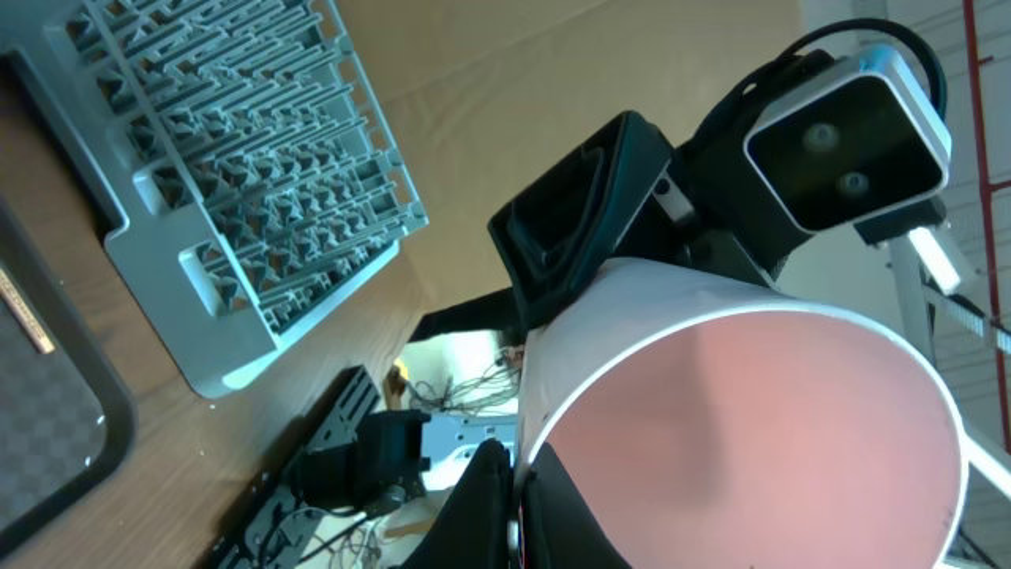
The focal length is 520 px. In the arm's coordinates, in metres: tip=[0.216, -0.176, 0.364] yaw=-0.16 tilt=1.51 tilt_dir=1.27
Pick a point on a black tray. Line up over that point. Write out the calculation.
Black tray: at (65, 448)
Spot straight below the gripper: (503, 466)
Gap right in the picture ≈ 0.080 m (measured parallel to the ground, though from here the point appears left of the landing spot)
Gap up in the picture ≈ 0.169 m
Picture right, in the arm's axes = (cos(yaw), sin(yaw)) = (cos(-0.16), sin(-0.16)) = (0.987, -0.159)
Picture up, in the arm's axes = (-sin(yaw), cos(yaw)) = (0.159, 0.987)
Move = gap right × picture right + gap up × picture up = 0.080 × (0.987, -0.159) + 0.169 × (0.159, 0.987) = (0.106, 0.154) m
Target = tip + move = (0.216, -0.176) + (0.106, 0.154) = (0.322, -0.022) m
Length of the move = √(0.106² + 0.154²) = 0.187 m
Already lined up (within 0.02 m)? 0.187 ≥ 0.02, so no
